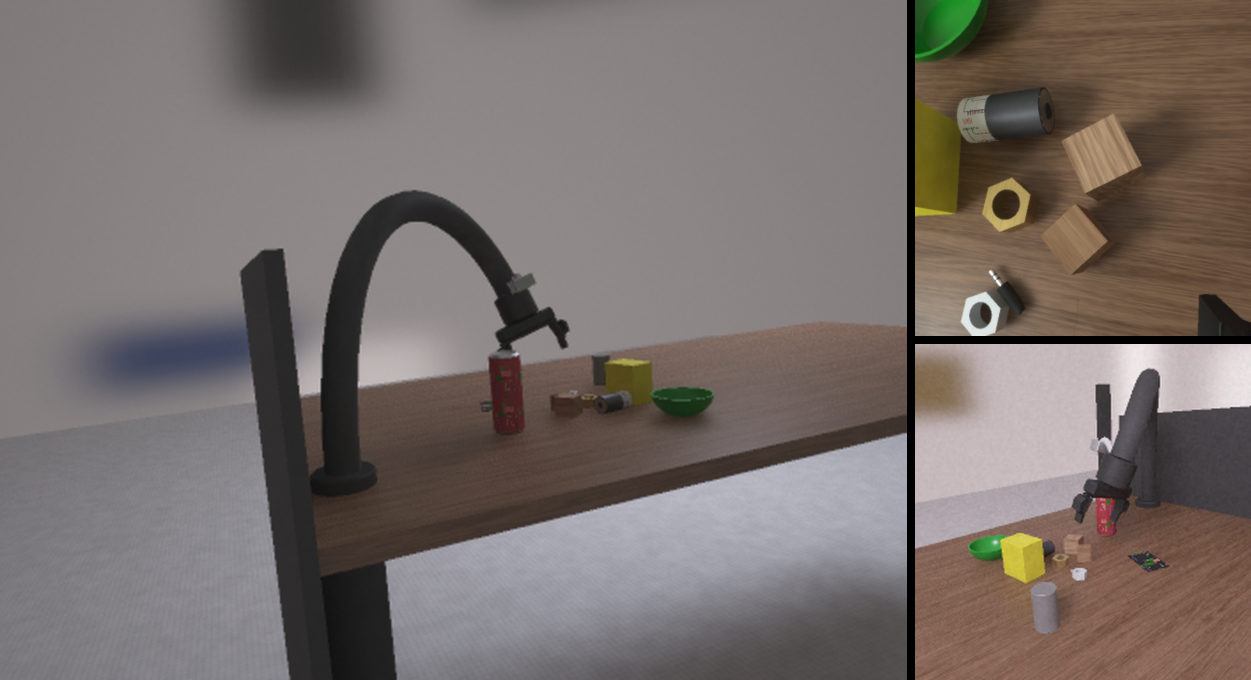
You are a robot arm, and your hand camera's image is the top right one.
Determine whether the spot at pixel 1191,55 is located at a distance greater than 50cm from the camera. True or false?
false
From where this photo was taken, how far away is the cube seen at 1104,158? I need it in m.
0.202m
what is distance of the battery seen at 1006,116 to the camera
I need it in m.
0.230m
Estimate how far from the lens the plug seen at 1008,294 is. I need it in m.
0.227m
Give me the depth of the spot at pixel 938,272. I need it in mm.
252mm
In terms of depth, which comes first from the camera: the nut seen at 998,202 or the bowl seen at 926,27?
the nut
